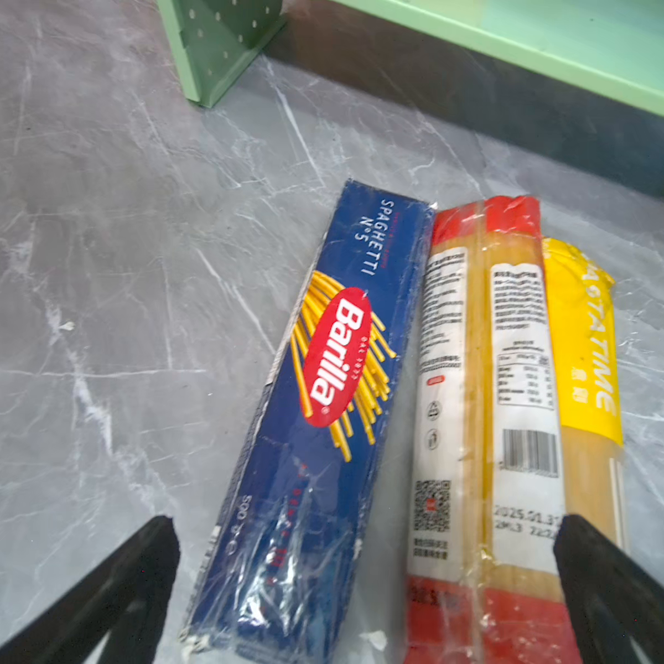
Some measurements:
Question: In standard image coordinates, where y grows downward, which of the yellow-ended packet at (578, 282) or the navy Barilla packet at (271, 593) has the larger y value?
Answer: the navy Barilla packet

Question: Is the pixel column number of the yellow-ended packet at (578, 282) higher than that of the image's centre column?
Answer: yes

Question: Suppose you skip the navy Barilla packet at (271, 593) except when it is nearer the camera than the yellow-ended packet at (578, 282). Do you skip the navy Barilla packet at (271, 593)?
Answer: no

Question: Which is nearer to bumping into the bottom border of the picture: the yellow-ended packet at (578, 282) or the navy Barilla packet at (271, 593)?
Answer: the navy Barilla packet

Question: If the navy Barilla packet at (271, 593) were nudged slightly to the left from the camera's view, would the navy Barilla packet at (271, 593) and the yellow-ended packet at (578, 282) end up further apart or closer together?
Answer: further apart

